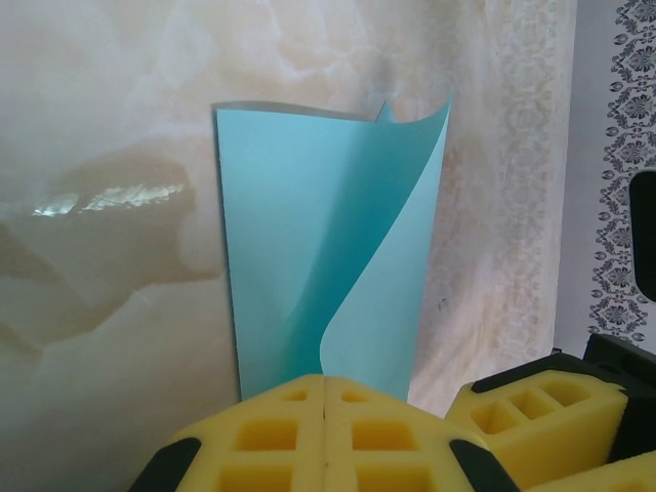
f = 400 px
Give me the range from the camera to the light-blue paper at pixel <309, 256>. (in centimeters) Roughly 10.3 centimeters
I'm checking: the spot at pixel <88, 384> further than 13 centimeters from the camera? No
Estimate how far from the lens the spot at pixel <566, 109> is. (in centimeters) Roughly 47.5 centimeters
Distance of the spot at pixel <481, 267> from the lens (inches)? Roughly 9.6 inches
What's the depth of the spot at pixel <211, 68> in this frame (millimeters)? Roughly 79 millimeters
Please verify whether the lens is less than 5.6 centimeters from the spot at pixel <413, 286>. No
